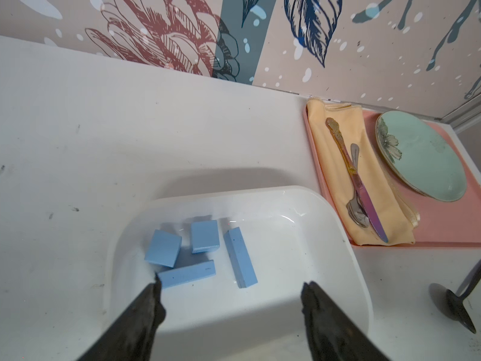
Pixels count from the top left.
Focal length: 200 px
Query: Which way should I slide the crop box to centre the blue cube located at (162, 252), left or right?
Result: Left.
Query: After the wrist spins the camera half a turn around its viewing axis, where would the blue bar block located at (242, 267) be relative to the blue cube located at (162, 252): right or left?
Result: Left.
